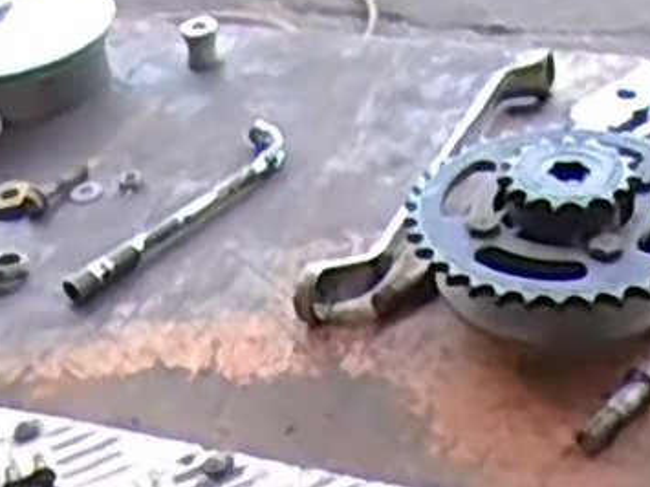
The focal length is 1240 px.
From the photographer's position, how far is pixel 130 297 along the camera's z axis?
63.5 cm

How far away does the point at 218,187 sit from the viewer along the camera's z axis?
2.260ft

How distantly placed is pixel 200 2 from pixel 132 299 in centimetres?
150.6

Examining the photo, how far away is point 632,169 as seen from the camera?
1.810 ft

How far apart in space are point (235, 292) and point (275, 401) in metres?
0.084

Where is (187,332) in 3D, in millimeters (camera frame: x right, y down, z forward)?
(-65, 42, 607)

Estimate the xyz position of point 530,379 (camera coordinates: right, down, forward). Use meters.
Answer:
(0.091, 0.061, 0.550)

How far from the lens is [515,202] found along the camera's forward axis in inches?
21.54

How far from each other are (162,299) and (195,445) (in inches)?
4.60

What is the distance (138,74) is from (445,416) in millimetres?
400

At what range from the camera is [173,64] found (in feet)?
2.777

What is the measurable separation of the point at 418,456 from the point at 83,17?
426 millimetres

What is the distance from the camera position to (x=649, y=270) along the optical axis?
50.9 cm

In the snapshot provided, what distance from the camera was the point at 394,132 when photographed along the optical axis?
72.4 centimetres

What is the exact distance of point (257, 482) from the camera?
20.34 inches

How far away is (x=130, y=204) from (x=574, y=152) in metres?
0.264

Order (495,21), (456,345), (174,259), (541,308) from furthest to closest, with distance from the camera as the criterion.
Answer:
(495,21), (174,259), (456,345), (541,308)

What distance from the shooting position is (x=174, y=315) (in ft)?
2.032

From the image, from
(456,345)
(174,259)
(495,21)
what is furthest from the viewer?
(495,21)

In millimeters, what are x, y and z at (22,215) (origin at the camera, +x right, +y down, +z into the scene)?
(-167, -16, 705)

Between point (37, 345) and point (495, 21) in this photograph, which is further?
point (495, 21)

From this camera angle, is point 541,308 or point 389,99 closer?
point 541,308

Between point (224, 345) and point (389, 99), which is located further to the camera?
point (389, 99)
